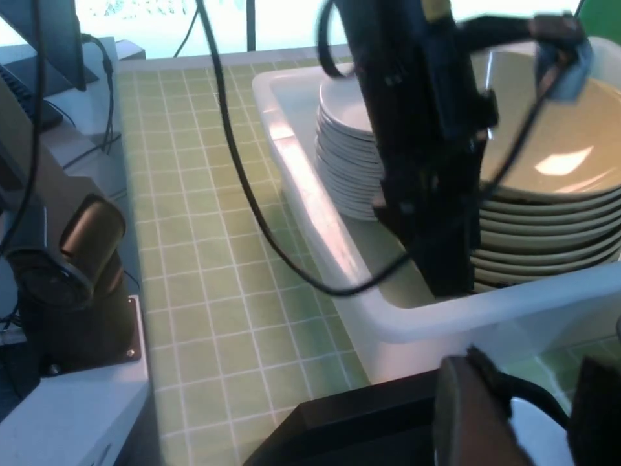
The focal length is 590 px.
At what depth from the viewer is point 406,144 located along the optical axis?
351mm

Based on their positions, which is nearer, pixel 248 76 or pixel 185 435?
pixel 185 435

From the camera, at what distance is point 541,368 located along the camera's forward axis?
588mm

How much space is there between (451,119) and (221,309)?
377mm

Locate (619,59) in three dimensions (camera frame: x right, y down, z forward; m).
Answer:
(0.409, -0.229, 0.784)

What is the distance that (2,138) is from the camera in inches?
17.27

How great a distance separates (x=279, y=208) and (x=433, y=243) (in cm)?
41.2

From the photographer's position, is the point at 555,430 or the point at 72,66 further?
the point at 72,66

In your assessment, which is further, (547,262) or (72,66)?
(72,66)

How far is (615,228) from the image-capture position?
1.649ft

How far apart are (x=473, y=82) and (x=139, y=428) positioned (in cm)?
45.9

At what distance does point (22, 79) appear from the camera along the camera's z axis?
119.8cm

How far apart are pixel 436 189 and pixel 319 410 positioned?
0.824 ft

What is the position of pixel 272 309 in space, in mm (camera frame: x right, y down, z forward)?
(-42, 84, 641)

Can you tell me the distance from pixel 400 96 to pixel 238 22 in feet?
3.693

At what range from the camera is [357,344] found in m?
0.589

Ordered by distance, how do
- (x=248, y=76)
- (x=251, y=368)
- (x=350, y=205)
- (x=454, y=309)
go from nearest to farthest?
(x=454, y=309) < (x=251, y=368) < (x=350, y=205) < (x=248, y=76)

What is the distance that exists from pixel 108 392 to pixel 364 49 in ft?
1.376

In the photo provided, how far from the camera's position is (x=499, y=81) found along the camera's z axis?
60.2 cm

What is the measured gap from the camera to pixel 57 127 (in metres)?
1.106

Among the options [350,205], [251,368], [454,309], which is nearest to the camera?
[454,309]

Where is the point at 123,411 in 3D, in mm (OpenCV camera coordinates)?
(-181, 173, 567)

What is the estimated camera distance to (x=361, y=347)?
573mm
